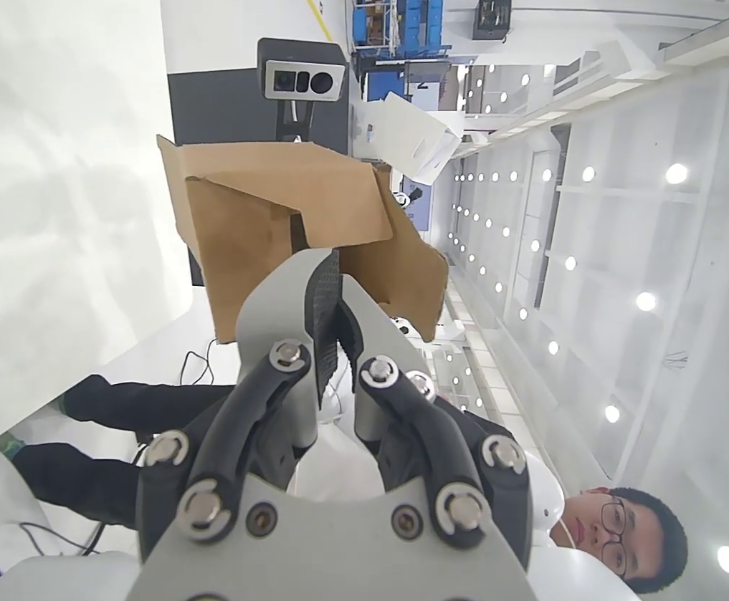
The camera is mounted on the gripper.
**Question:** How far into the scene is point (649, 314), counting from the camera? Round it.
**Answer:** Approximately 409 centimeters

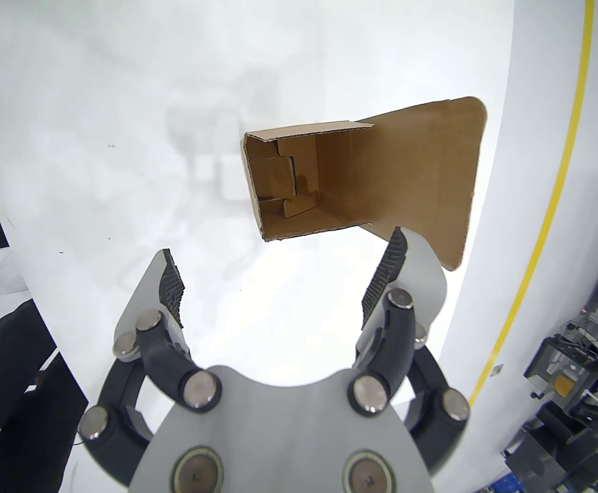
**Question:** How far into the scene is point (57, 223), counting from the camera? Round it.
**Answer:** Approximately 22 centimeters

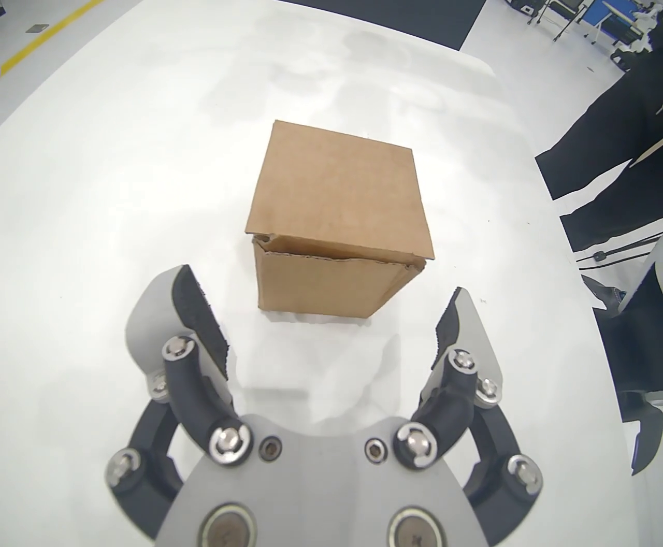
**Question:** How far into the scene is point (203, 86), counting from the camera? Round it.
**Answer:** Approximately 26 centimeters

